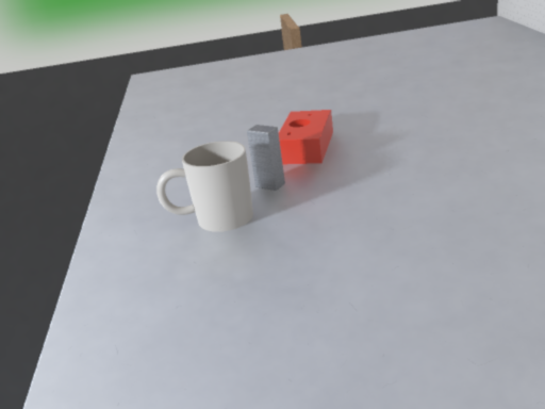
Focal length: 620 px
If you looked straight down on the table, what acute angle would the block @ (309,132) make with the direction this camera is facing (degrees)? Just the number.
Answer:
17
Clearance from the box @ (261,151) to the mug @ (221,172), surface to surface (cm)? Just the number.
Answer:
4.4
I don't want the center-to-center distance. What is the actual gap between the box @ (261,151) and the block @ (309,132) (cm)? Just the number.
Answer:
5.1
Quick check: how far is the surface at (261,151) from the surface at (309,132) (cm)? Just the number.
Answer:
11.1
